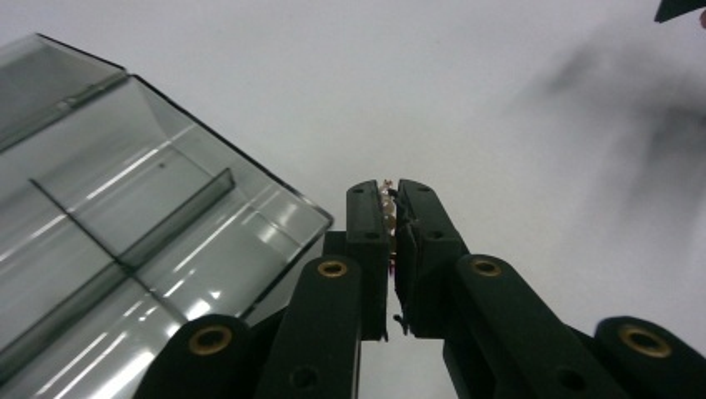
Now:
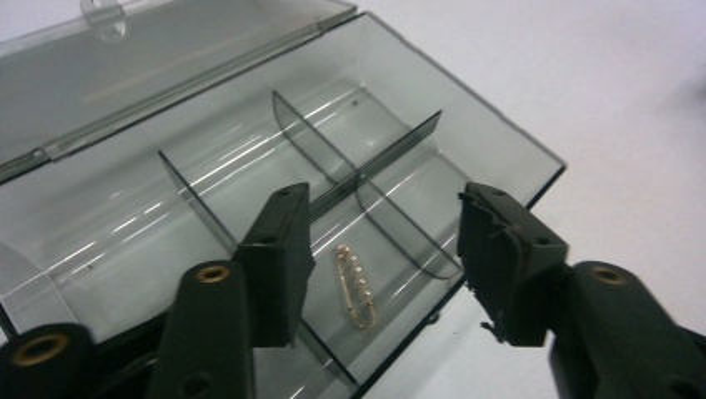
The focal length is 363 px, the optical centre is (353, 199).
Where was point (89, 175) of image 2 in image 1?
out of view
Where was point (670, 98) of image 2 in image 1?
[519, 98]
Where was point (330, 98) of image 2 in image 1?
[133, 164]
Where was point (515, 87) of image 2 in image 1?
[349, 114]
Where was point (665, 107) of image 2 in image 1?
[513, 108]
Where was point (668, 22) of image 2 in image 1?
[522, 16]
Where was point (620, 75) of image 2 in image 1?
[468, 81]
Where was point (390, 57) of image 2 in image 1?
[171, 117]
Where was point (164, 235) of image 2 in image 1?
out of view
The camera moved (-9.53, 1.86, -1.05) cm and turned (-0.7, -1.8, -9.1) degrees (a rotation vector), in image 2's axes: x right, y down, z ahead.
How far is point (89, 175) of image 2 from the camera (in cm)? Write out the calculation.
Match in image 1: out of view, so can't triangulate
Depth by eye ≈ 15.7 cm
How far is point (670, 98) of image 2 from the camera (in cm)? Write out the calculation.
Match in image 1: (519, 98)
Lens distortion: small
With the camera's turn undone = (519, 98) rotated by (0.7, 1.8, 9.1) degrees = (548, 121)
Parallax in x = 548 - 670 = -122 px
Pixels from centre = 548 - 353 = 195 px
Depth = (focal length · move right - pixels from centre · move ahead) / parallax = (363 · (-9.53) - 195 · (-1.05)) / (-122) = (-3459.39 - (-204.75)) / (-122) = -3254.64 / (-122) = 26.7 cm
